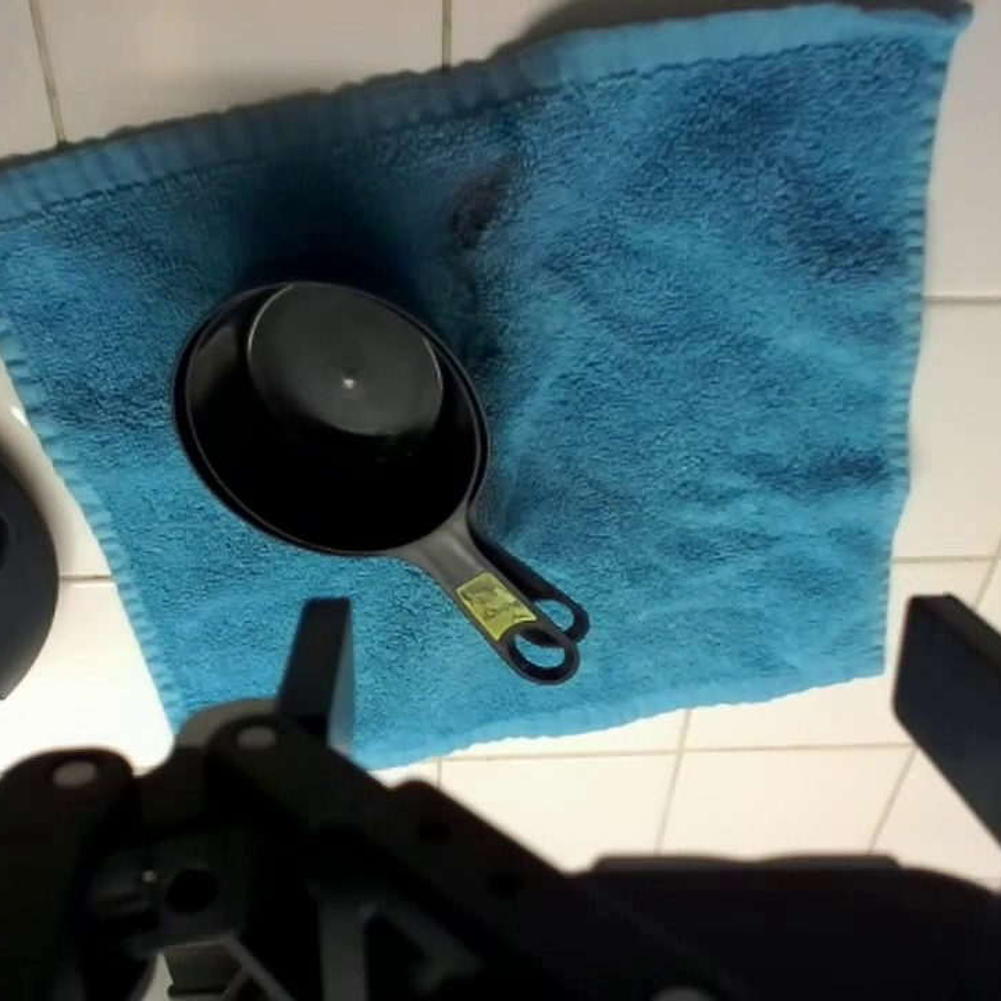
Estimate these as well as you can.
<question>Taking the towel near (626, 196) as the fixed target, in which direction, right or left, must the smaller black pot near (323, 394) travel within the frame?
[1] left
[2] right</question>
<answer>[2]</answer>
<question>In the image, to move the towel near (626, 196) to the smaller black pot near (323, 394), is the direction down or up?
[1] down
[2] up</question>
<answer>[1]</answer>
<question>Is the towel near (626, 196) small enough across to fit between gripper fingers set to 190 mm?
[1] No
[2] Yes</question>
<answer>[1]</answer>
